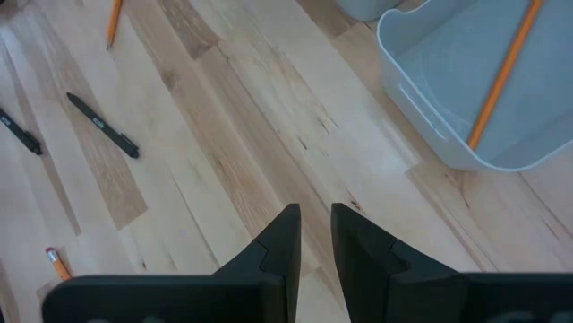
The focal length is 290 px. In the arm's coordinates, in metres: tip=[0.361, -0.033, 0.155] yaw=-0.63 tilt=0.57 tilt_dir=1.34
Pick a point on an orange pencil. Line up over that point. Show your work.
Orange pencil: at (504, 74)
Going straight down, the gripper lands at: (342, 212)
Gap right in the image ≈ 0.143 m
Gap up in the image ≈ 0.118 m
Image right, in the arm's axes = (cos(yaw), sin(yaw)) = (cos(-0.63), sin(-0.63)) = (0.808, -0.589)
Image up, in the arm's axes = (-sin(yaw), cos(yaw)) = (0.589, 0.808)
Move = gap right * image right + gap up * image up = 0.143 * (0.808, -0.589) + 0.118 * (0.589, 0.808) = (0.185, 0.011) m
Target = tip + move = (0.361, -0.033) + (0.185, 0.011) = (0.546, -0.022) m
Distance to move = sqrt(0.185^2 + 0.011^2) = 0.185 m
Already lined up (within 0.02 m)? 0.185 >= 0.02, so no
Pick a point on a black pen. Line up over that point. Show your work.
Black pen: at (118, 138)
Going straight down, the gripper lands at: (342, 212)
Gap right in the image ≈ -0.254 m
Gap up in the image ≈ 0.084 m
Image right, in the arm's axes = (cos(yaw), sin(yaw)) = (cos(-0.63), sin(-0.63)) = (0.808, -0.589)
Image up, in the arm's axes = (-sin(yaw), cos(yaw)) = (0.589, 0.808)
Move = gap right * image right + gap up * image up = -0.254 * (0.808, -0.589) + 0.084 * (0.589, 0.808) = (-0.156, 0.217) m
Target = tip + move = (0.361, -0.033) + (-0.156, 0.217) = (0.205, 0.184) m
Distance to move = sqrt((-0.156)^2 + 0.217^2) = 0.267 m
Already lined up (within 0.02 m)? 0.267 >= 0.02, so no
